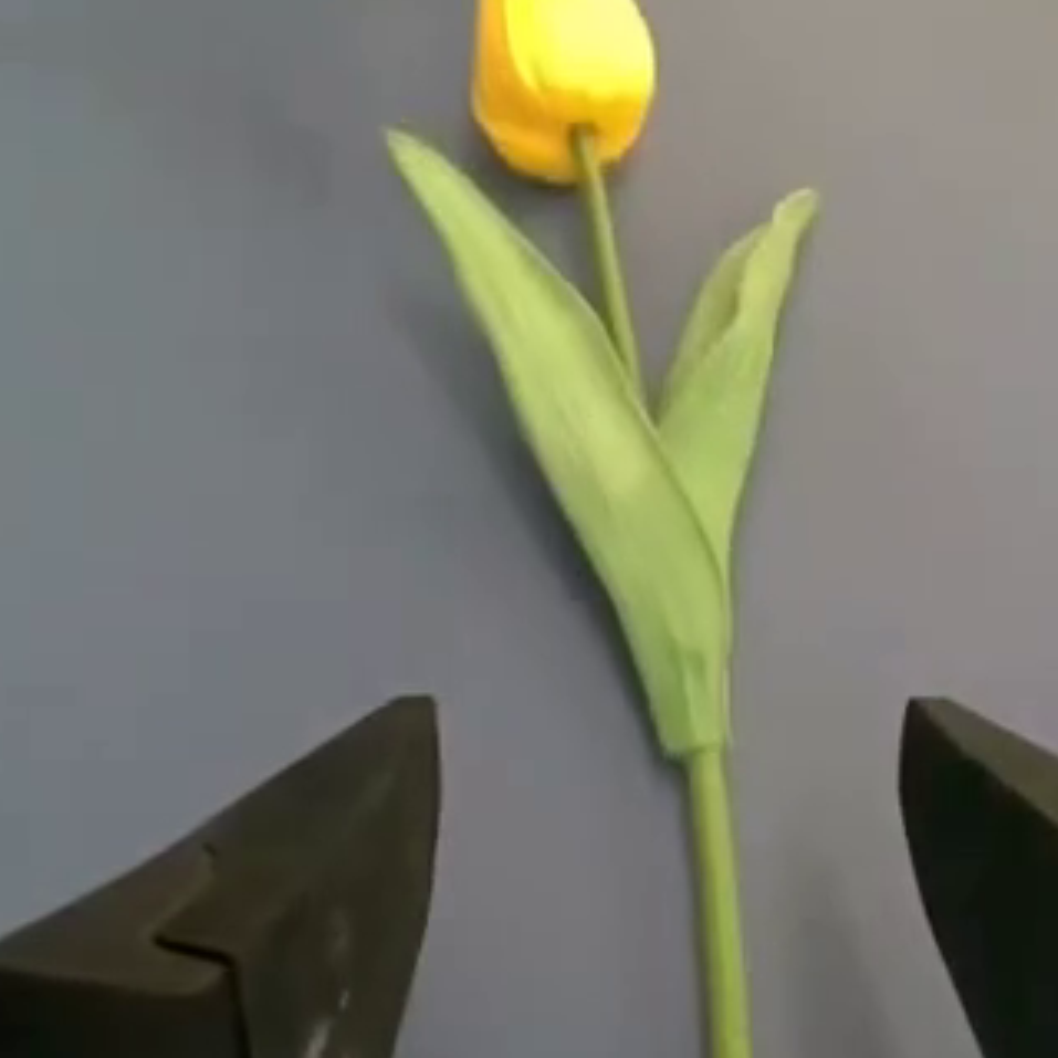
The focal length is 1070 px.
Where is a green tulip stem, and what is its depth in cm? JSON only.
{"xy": [585, 134], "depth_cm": 19.1}
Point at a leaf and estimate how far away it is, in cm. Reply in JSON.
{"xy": [578, 409], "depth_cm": 15.9}
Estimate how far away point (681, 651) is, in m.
0.145
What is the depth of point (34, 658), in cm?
16.0
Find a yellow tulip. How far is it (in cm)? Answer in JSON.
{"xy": [565, 61], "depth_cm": 18.4}
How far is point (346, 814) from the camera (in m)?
0.076
